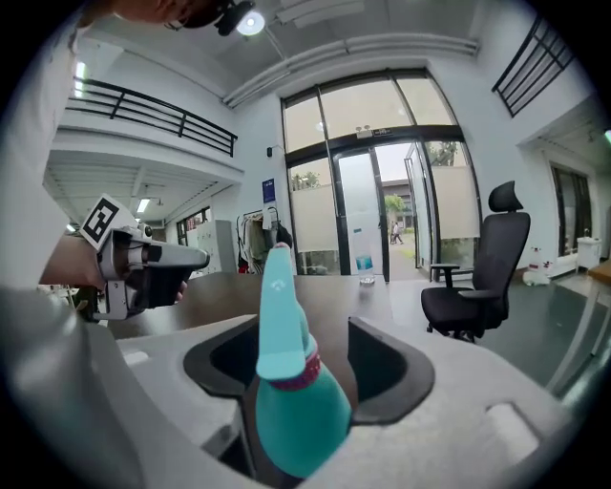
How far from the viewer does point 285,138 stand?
8.824 ft

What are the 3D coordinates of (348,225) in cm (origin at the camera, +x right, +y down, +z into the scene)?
(74.0, -37.4, 248.3)

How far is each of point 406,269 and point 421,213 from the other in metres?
1.079

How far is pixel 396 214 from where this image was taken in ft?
7.688

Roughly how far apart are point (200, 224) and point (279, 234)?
89.20 inches

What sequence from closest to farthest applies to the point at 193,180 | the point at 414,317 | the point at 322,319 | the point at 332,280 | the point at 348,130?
the point at 322,319
the point at 332,280
the point at 414,317
the point at 348,130
the point at 193,180

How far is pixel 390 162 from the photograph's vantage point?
86.07 inches

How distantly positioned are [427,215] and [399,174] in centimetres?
89.3

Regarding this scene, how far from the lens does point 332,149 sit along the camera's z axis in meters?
2.343

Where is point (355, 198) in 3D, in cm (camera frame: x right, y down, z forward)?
(84.6, -85.2, 237.9)

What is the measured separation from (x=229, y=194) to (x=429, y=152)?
13.603 ft

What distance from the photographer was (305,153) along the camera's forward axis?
2.539m

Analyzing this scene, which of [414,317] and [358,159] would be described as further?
[358,159]

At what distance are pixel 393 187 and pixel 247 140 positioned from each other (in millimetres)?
3260

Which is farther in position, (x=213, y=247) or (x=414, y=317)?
(x=213, y=247)

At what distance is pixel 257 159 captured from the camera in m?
2.700

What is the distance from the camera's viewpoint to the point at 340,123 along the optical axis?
223.8 cm

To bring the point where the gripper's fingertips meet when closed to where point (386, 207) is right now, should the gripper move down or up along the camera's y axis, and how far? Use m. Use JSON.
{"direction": "up", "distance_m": 0.717}

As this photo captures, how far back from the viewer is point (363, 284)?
55.6 centimetres

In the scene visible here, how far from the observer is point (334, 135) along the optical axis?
2313mm

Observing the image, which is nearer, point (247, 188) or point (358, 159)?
point (358, 159)

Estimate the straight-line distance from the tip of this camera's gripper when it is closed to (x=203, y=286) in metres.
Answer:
0.856

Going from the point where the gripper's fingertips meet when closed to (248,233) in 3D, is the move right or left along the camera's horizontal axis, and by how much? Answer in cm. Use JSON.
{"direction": "left", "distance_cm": 99.2}

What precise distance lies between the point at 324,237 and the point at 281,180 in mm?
1368

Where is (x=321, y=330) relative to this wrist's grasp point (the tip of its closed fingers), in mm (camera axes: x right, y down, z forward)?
(39, 135, 192)

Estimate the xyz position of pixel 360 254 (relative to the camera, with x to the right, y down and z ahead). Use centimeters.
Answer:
(20.5, 2.9, 53.7)

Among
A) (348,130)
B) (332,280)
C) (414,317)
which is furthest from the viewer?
(348,130)
